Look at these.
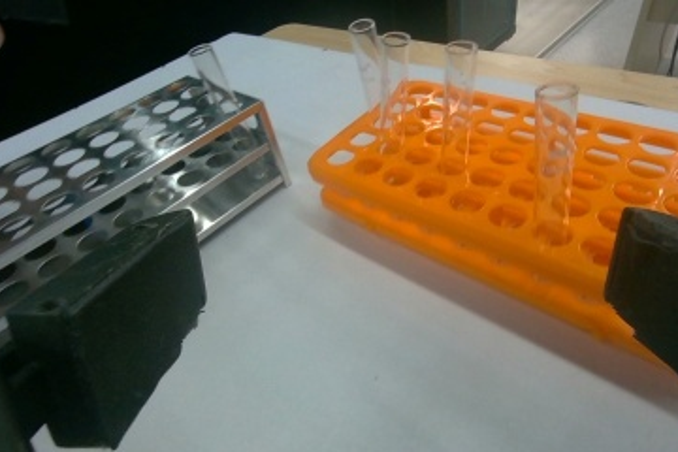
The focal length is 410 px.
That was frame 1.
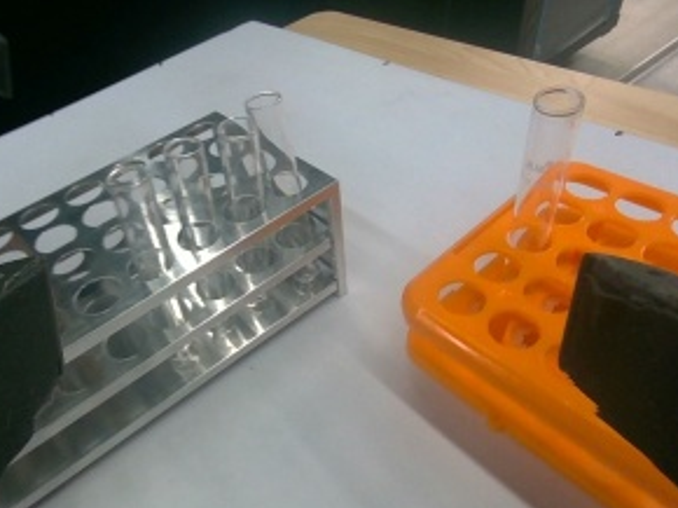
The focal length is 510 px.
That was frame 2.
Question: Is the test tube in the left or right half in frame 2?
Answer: right

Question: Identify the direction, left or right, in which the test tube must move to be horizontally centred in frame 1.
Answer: left

